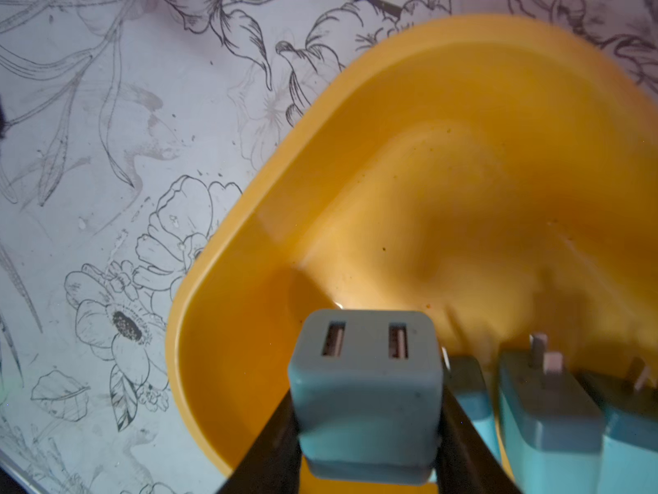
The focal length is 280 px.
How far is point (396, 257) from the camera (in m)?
0.143
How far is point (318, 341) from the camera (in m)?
0.078
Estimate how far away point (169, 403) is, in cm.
19.0
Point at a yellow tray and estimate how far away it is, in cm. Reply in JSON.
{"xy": [483, 187], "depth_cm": 13.0}
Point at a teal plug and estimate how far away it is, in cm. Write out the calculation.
Pixel: (364, 371)
Edge pixels: (291, 395), (441, 398)
Size in the image = √((441 - 291)² + (398 - 395)²) = 150 px
Physical size ≈ 3.8 cm
Depth = focal length · physical size / size in the image = 280 · 3.8 / 150 = 7.1 cm
